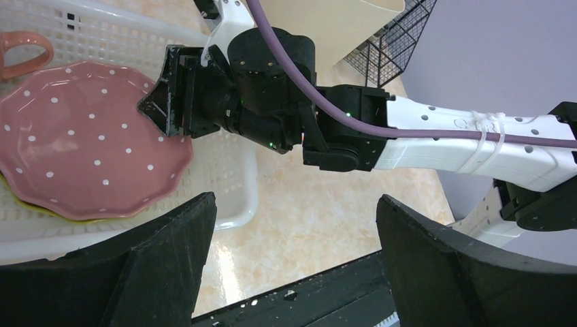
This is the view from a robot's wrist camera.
1. Given the gripper's current pointing direction, how far ahead of the fingertips is the yellow plate at [45, 210]?
Roughly 7.7 cm
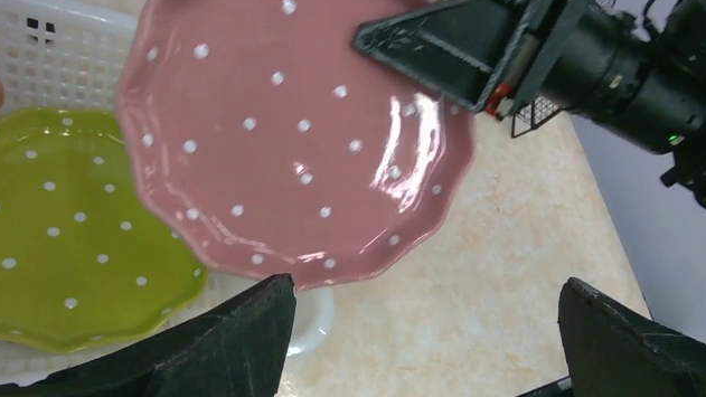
2. Given the gripper's current pointing direction, how far ahead of the fingertips is the green plate at [52, 227]?
Roughly 14.5 cm
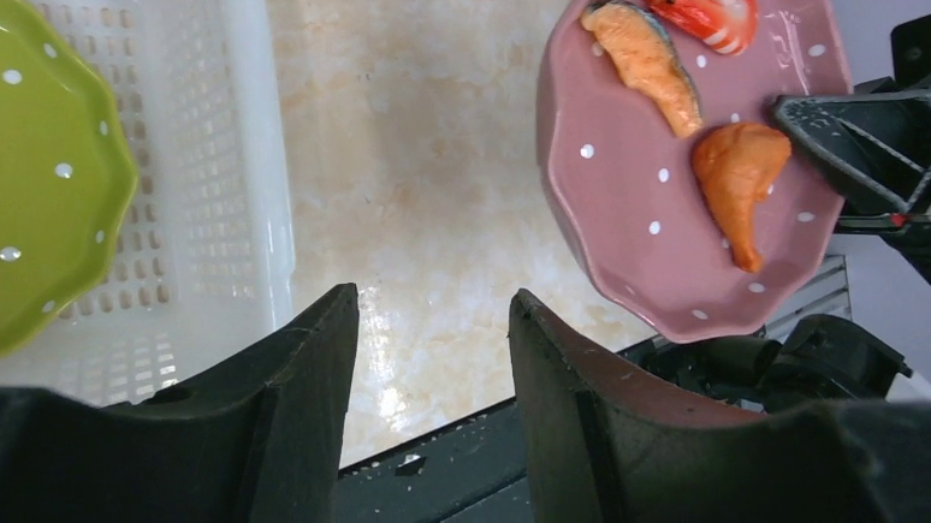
3. Given the gripper's current pointing direction, how far ahead of the fingertips is the green plate at [7, 174]?
Roughly 10.6 cm
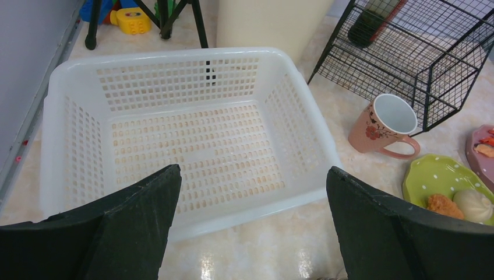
4. Given the gripper's current pointing direction, how far ahead of the fingertips is the mug at [381, 125]?
Roughly 19.7 cm
